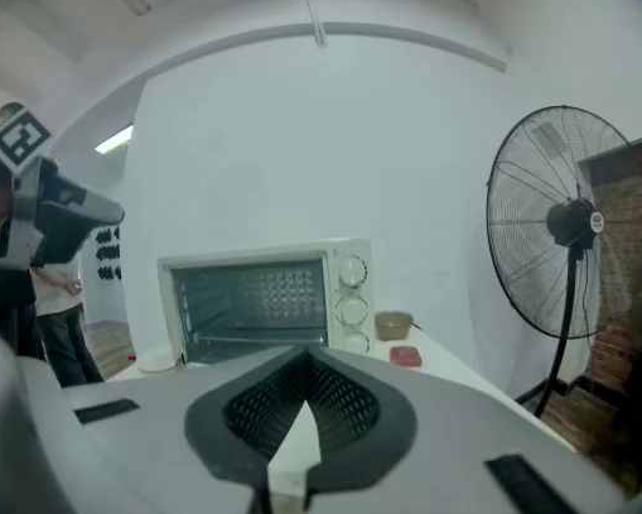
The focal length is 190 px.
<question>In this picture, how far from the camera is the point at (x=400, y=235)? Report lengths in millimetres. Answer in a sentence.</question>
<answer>From the lens, the point at (x=400, y=235) is about 640 mm away.</answer>
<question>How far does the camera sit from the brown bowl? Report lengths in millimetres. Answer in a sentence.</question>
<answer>The camera sees the brown bowl at a depth of 484 mm.</answer>
